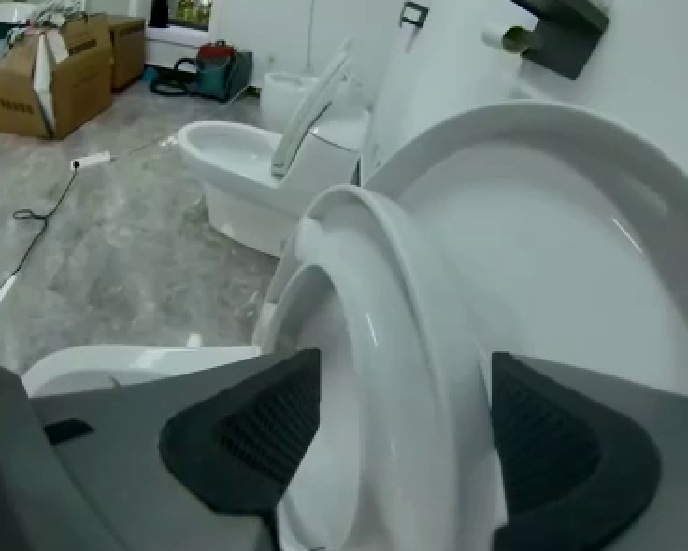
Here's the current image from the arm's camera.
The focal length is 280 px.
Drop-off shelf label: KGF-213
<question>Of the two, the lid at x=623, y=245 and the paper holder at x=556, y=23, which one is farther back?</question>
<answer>The paper holder.</answer>
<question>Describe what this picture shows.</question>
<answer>A gripper's two dark-tipped fingers are in front of a glossy white toilet with its seat and lid up, in a room with a grey floor, other white bathroom fixtures and cardboard boxes.</answer>
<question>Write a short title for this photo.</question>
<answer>Gripper at a White Toilet</answer>
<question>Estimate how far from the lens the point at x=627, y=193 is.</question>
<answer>8.5 centimetres.</answer>
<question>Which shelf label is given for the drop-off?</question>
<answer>KGF-213</answer>
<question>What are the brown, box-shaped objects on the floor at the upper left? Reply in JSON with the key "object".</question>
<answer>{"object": "cardboard boxes"}</answer>
